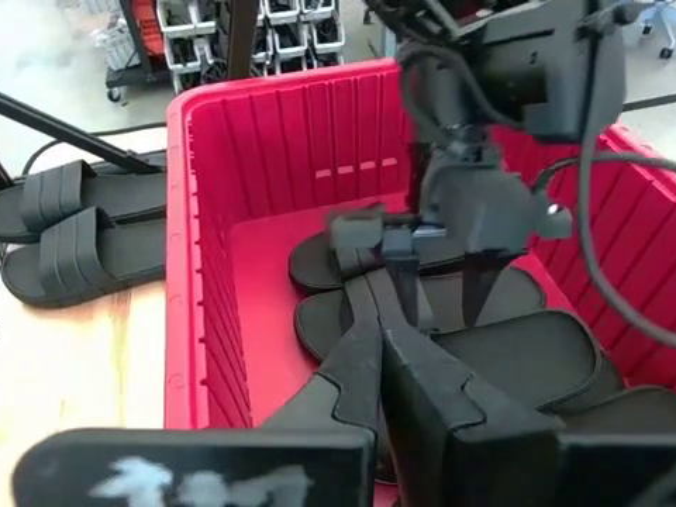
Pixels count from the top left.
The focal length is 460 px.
Can you estimate how far the spot at pixel (96, 55) is from the spot at pixel (42, 414)? Measure in centimetres. -> 312.8 centimeters
So how far away from us is the spot at pixel (42, 414) in this picture? Measure in centimetres. -> 48.1 centimeters
does the spot at pixel (24, 64) sit further than 400 centimeters away from the lens -> no
